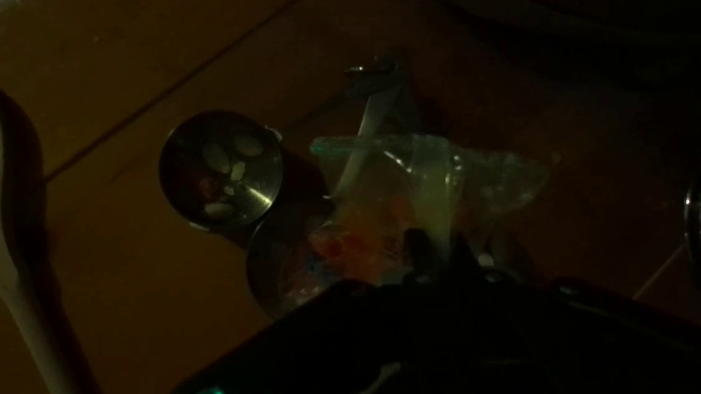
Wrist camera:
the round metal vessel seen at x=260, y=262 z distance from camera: 9.7 inches.
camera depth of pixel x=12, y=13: 9.3 inches.
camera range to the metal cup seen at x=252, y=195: 10.2 inches.
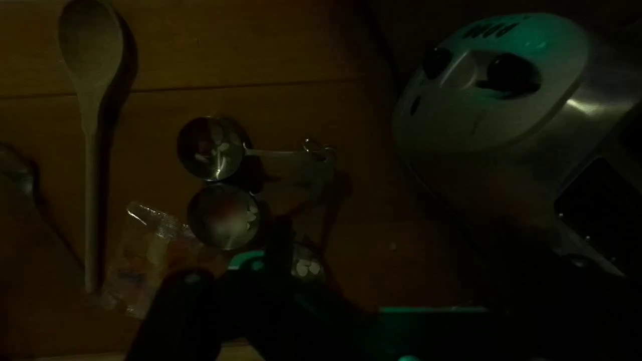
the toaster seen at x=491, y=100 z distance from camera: 8.5 inches.
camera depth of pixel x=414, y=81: 12.2 inches.
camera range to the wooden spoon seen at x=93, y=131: 13.7 inches.
